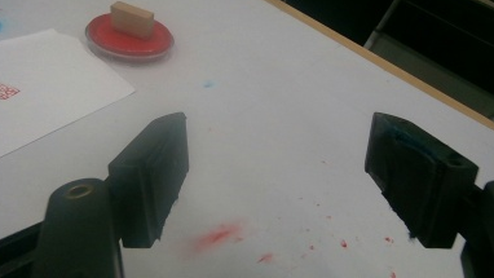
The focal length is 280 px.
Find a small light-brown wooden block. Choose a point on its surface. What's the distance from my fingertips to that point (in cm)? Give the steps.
Where the fingertips would meet: pixel (277, 139), depth ≈ 11.2 cm
Small light-brown wooden block: pixel (131, 17), depth ≈ 25.3 cm
Forward = object depth - fingertip depth = 25.3 - 11.2 = 14.1 cm
Right of the fingertips ≈ -12.1 cm
Down from the fingertips ≈ -10.2 cm
Total distance = sqrt(forward^2 + right^2 + down^2) = sqrt(14.1^2 + (-12.1)^2 + (-10.2)^2) = 21.2 cm
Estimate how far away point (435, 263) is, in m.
0.199
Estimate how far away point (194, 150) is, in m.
0.209
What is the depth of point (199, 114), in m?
0.239
